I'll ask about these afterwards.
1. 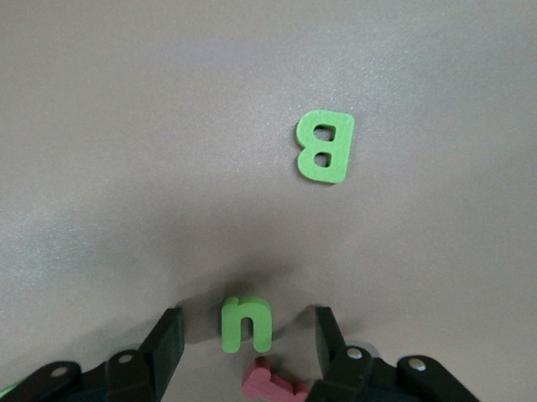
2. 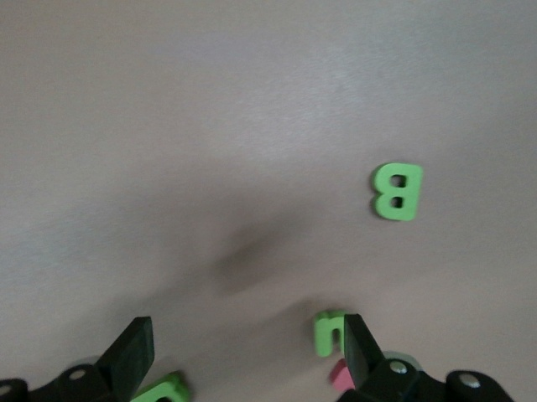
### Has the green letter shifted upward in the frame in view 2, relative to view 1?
no

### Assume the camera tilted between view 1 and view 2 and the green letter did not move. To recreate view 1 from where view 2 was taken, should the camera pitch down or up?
down

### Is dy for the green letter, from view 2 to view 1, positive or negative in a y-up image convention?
positive

